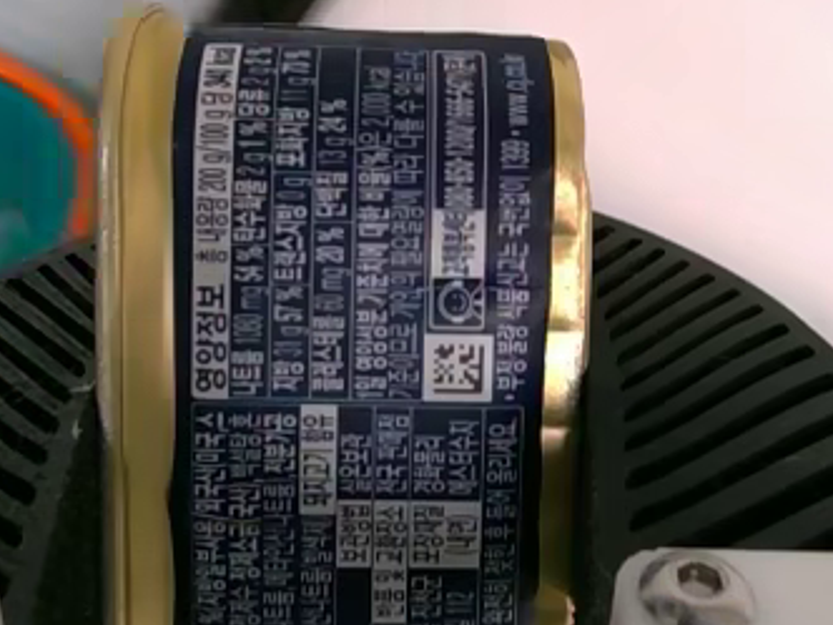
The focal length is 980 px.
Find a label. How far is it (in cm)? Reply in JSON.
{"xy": [360, 181], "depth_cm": 9.5}
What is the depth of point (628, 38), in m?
0.471
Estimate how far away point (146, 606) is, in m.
0.095
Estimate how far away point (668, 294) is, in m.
0.111
